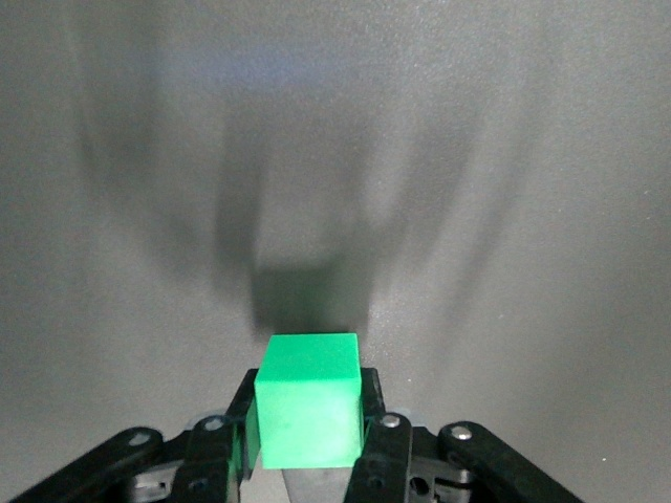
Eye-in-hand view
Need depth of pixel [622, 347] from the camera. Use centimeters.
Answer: The depth is 18.4 centimeters.
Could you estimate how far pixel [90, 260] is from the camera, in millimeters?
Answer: 164 millimeters or so.
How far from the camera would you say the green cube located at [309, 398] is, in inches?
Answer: Estimated at 5.3 inches.
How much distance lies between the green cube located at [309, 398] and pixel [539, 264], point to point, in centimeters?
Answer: roughly 10.8 centimeters
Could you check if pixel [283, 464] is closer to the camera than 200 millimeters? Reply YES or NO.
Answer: YES
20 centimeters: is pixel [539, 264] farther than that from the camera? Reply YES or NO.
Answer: NO
